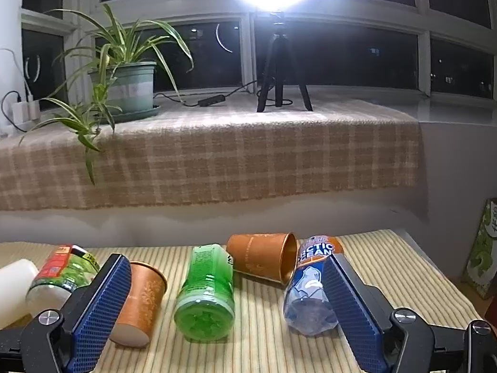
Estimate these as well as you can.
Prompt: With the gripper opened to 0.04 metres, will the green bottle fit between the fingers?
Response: No

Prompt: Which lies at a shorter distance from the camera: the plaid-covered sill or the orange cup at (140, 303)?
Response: The orange cup

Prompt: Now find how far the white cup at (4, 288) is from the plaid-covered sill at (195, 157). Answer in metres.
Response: 0.344 metres

